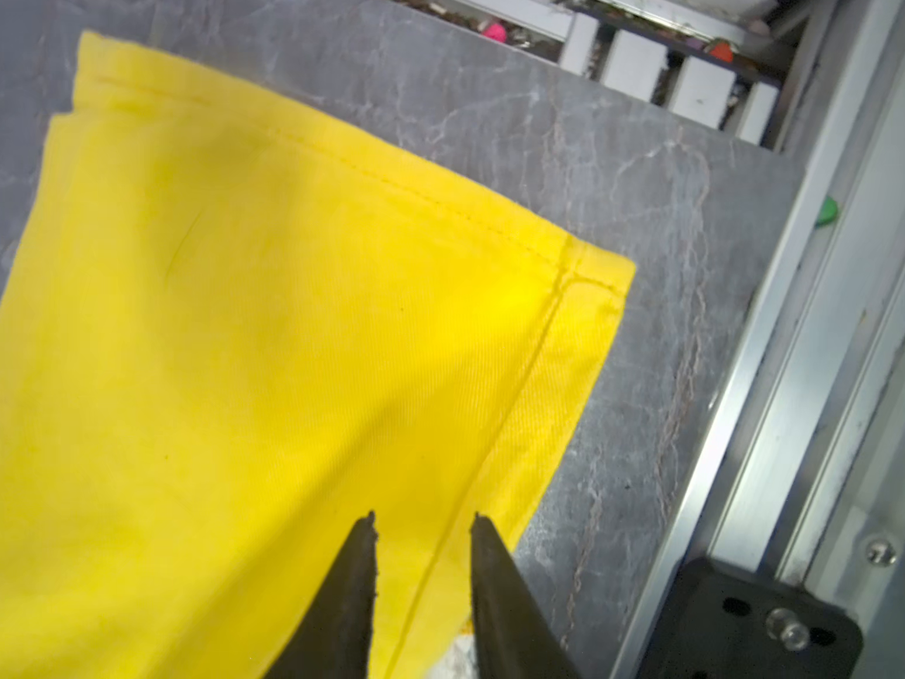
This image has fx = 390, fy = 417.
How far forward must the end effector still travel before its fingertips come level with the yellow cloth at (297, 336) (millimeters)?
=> 63 millimeters
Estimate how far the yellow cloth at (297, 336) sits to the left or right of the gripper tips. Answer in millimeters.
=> 44 millimeters left
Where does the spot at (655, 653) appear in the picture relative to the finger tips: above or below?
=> below
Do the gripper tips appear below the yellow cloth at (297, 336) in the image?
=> yes
